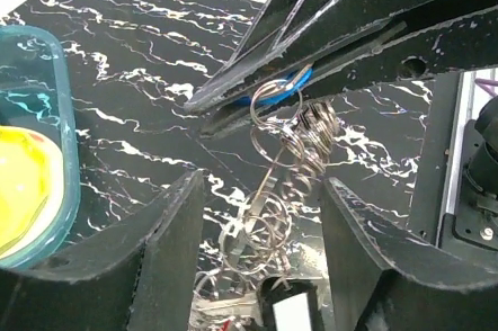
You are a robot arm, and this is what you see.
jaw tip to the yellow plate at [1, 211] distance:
44.1 centimeters
